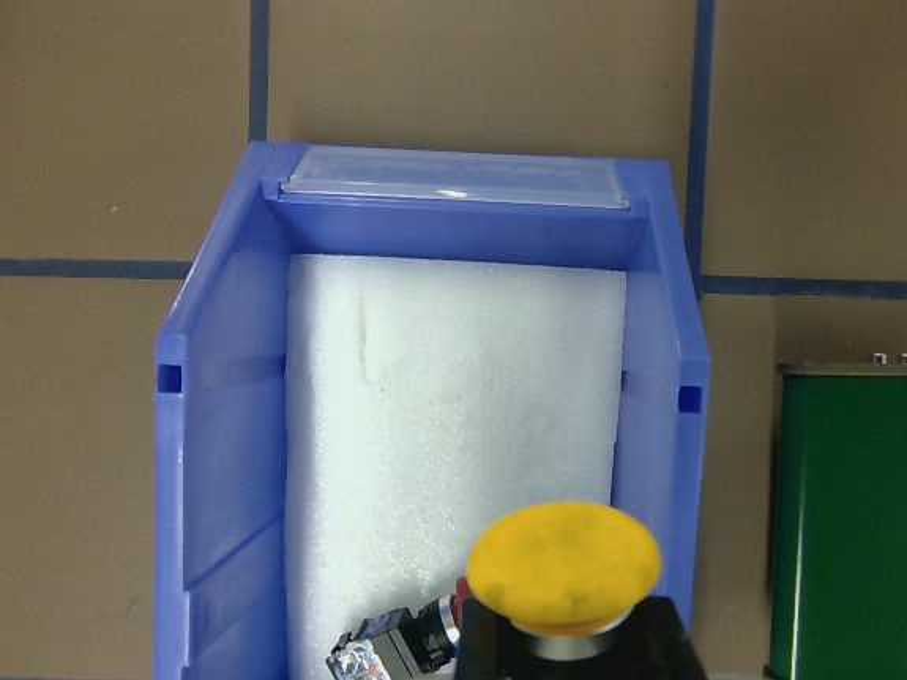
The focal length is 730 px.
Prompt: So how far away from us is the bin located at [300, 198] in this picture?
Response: Roughly 33.6 centimeters

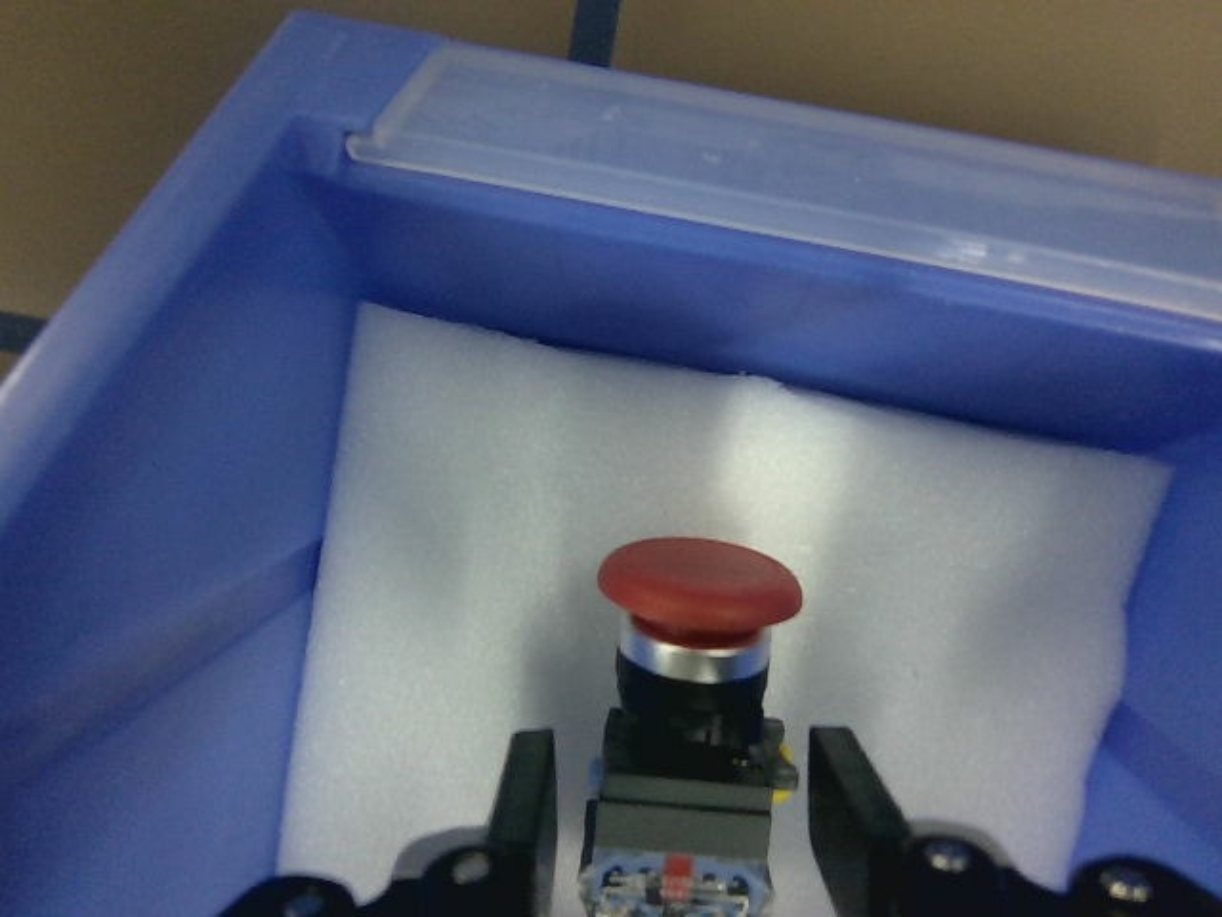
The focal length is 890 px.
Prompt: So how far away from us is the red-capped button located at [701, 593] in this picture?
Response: Roughly 15.9 centimeters

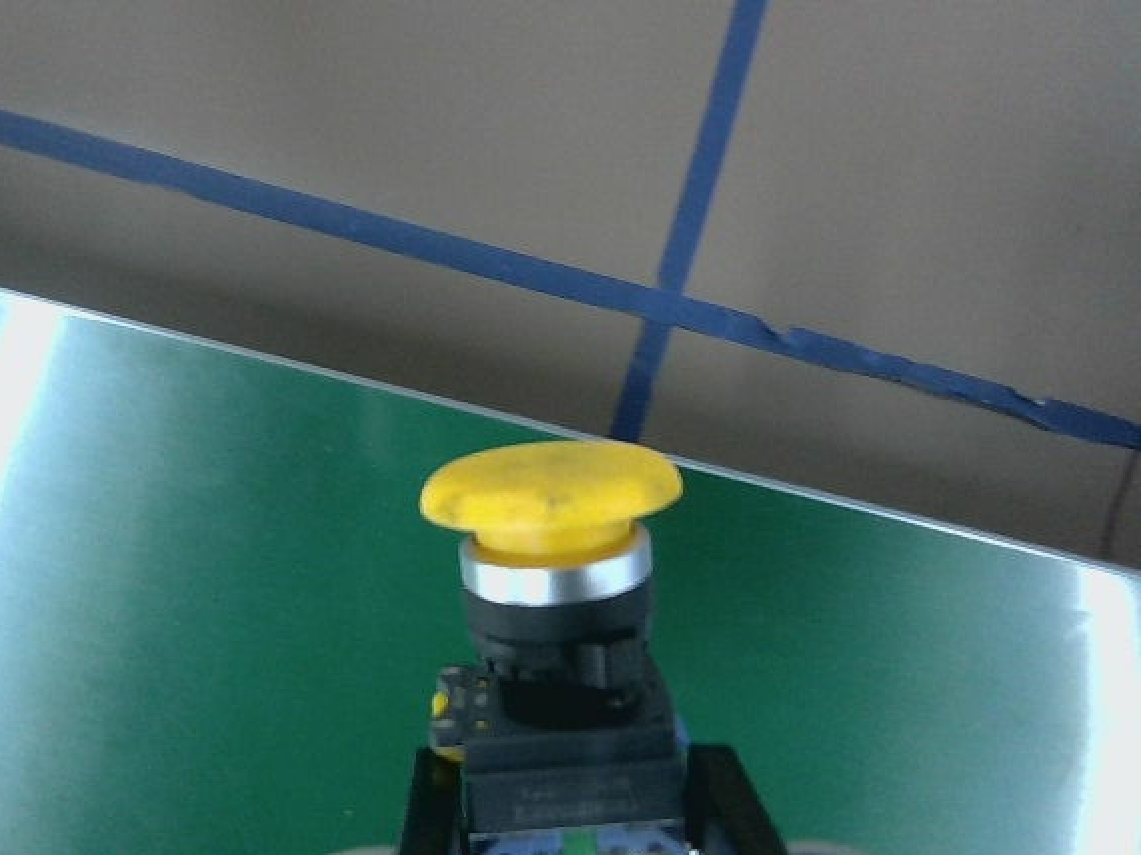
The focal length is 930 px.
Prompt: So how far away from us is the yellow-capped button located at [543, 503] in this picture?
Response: Roughly 14.2 centimeters

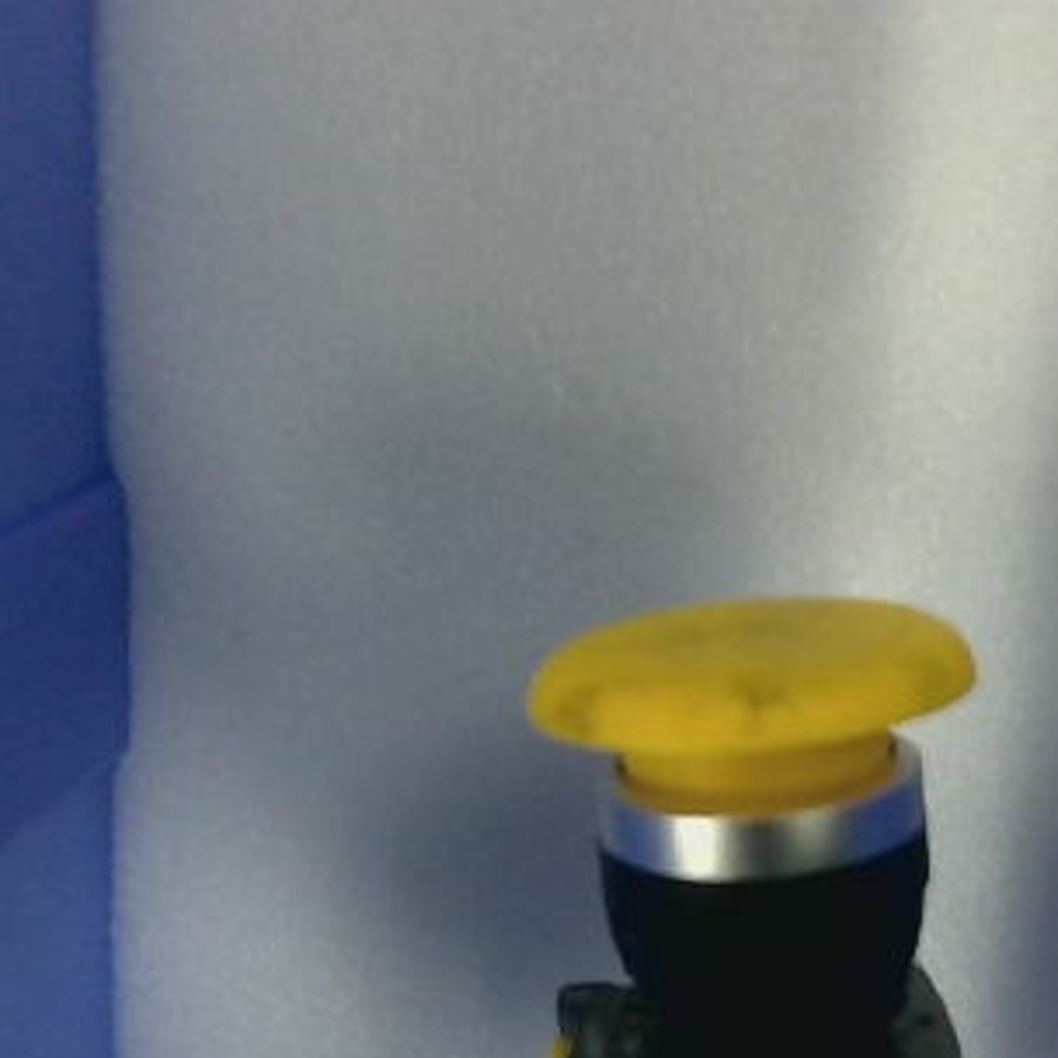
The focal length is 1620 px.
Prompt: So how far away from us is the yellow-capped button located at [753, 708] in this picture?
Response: Roughly 14.2 centimeters

